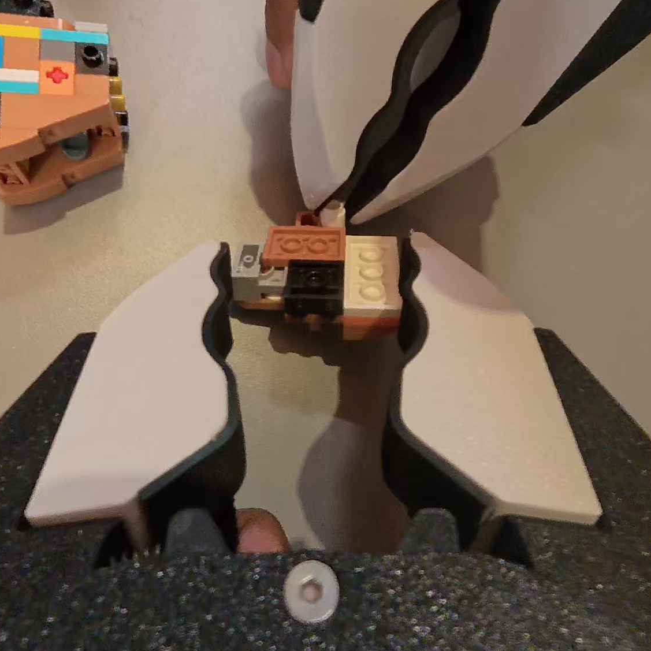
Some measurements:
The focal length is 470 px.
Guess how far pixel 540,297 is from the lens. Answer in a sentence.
I'd say 18.0 cm.

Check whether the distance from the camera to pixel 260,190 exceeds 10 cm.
yep

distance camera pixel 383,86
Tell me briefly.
Around 10.6 cm.

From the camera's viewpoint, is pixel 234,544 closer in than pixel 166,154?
yep

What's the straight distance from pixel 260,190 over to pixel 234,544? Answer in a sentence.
They're about 10.6 cm apart.

